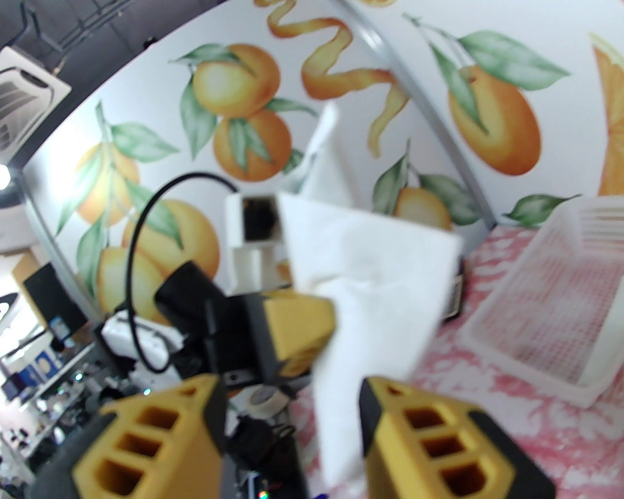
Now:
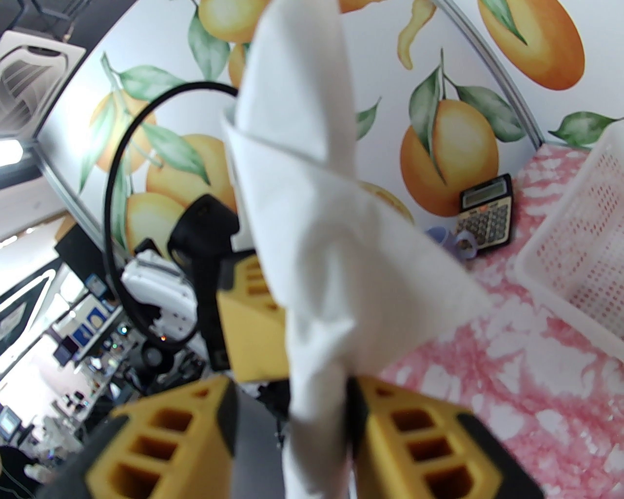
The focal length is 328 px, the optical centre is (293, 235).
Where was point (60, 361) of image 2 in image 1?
[8, 395]
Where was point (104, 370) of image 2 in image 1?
[49, 413]
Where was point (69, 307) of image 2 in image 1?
[18, 345]
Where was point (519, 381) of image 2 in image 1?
hidden
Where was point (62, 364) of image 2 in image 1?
[9, 399]
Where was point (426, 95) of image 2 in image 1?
[390, 183]
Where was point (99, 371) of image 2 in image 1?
[44, 413]
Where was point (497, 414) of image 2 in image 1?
hidden
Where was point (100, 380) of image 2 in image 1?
[45, 422]
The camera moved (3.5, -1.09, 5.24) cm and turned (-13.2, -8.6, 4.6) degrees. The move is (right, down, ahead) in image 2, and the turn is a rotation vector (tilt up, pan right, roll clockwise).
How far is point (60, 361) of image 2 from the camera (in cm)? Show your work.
In image 1: (8, 395)
Lens distortion: too large to triangulate
Estimated depth ≈ 286.8 cm
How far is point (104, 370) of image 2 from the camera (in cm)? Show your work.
In image 1: (49, 413)
Lens distortion: too large to triangulate
Estimated depth ≈ 311.8 cm
